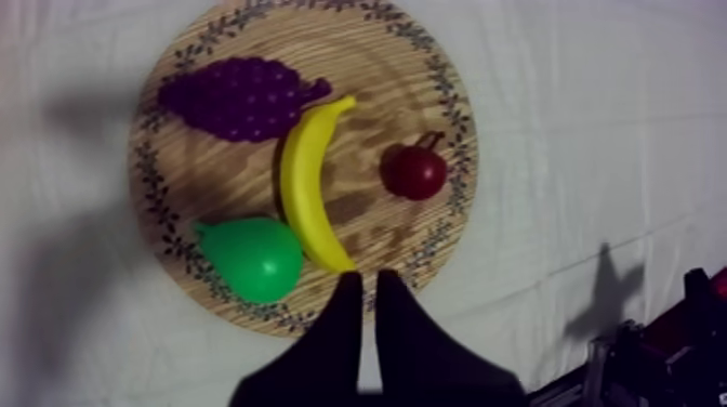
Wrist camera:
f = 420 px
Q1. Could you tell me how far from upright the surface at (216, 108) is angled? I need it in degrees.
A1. 72

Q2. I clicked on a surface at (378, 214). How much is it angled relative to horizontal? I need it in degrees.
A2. 2

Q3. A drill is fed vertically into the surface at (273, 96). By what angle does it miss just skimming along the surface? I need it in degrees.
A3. 78

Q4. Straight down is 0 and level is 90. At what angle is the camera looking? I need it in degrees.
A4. 18

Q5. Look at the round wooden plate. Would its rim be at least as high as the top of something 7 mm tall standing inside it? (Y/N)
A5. Y

